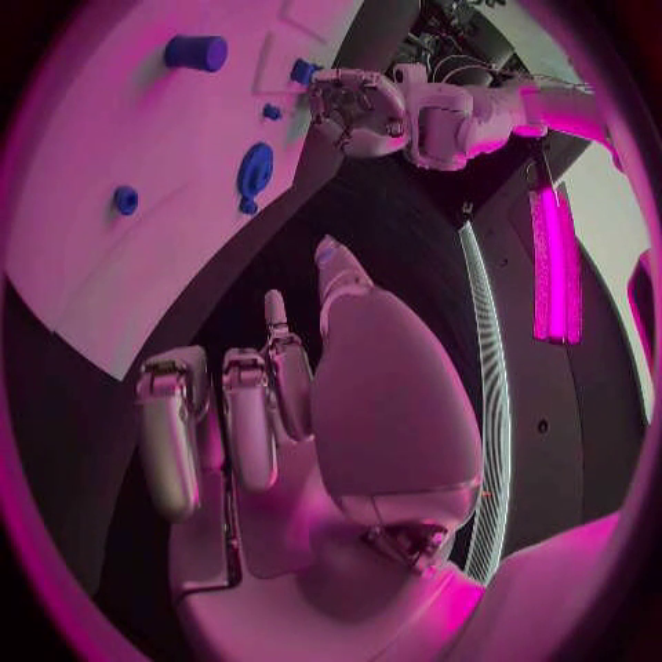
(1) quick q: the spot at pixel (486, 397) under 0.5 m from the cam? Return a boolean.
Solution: false
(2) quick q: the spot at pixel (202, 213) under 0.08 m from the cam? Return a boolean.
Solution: false
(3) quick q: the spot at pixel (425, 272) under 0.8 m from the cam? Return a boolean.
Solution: false
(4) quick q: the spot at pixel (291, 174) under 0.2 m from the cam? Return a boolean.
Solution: false
